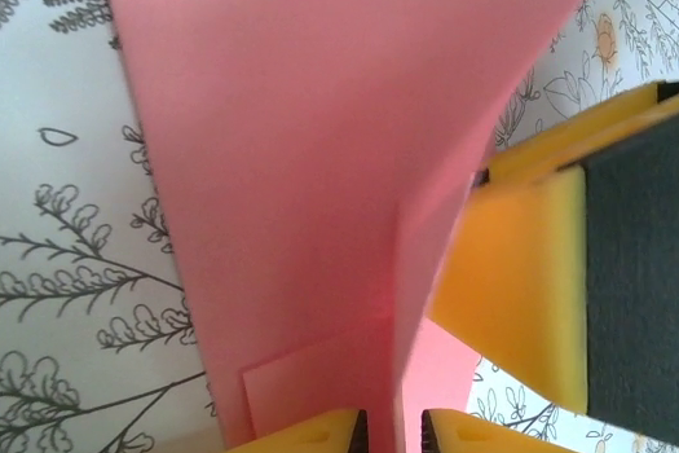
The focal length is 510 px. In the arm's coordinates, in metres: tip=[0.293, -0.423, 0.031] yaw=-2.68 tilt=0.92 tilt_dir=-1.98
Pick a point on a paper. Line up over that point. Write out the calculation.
Paper: pixel (344, 128)
Going straight down, the gripper lands at: (390, 428)
Error right in the picture ≈ -0.005 m
Error up in the picture ≈ 0.058 m
Picture right, in the arm's axes = (cos(yaw), sin(yaw)) = (cos(-2.68), sin(-2.68)) = (-0.895, -0.445)
Picture up, in the arm's axes = (-sin(yaw), cos(yaw)) = (0.445, -0.895)
Move = error right × picture right + error up × picture up = -0.005 × (-0.895, -0.445) + 0.058 × (0.445, -0.895) = (0.030, -0.050) m
Target = tip + move = (0.293, -0.423) + (0.030, -0.050) = (0.323, -0.473) m
Length of the move = √(0.030² + (-0.050)²) = 0.058 m
Lined up before the move (within 0.02 m)? 0.058 ≥ 0.02, so no
